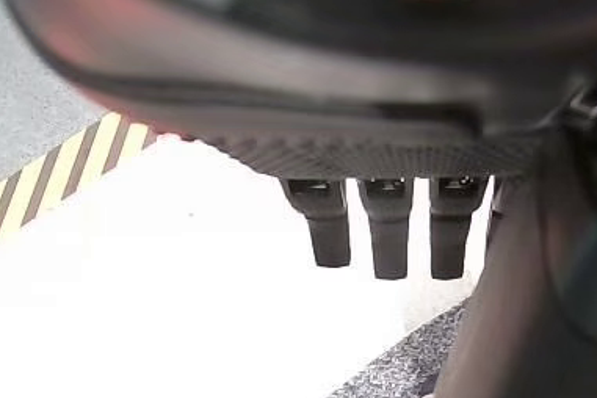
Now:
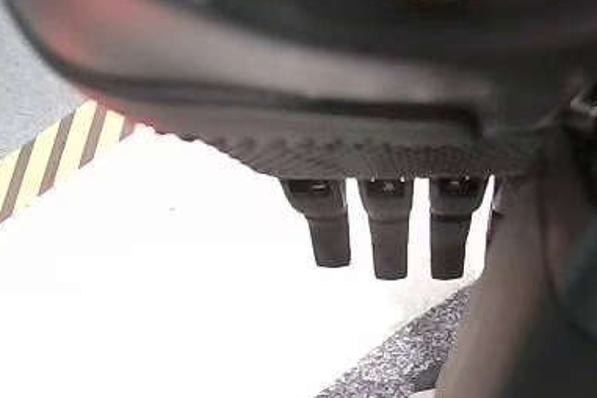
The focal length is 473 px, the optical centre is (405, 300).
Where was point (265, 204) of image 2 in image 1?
[280, 212]
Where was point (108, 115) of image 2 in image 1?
[133, 123]
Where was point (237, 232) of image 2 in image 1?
[252, 238]
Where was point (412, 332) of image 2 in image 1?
[420, 338]
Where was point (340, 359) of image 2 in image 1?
[349, 363]
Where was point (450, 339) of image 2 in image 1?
[454, 342]
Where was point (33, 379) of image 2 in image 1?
[49, 377]
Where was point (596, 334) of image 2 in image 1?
on the gripper
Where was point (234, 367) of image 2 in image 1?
[245, 369]
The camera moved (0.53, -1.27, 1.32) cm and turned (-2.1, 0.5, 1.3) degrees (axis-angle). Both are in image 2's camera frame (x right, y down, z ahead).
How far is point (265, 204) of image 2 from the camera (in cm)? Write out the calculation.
In image 1: (280, 212)
Lens distortion: small
With the camera's turn undone = (280, 212) rotated by (2.1, -0.5, -1.3) degrees = (272, 197)
Parallax in x = 272 − 265 = 7 px, too small to triangulate
Depth by eye ≈ 57.0 cm
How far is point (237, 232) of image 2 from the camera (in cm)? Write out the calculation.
In image 1: (252, 238)
Lens distortion: small
With the camera's turn undone = (252, 238) rotated by (2.1, -0.5, -1.3) degrees = (245, 224)
Parallax in x = 245 − 237 = 8 px, too small to triangulate
Depth by eye ≈ 56.6 cm
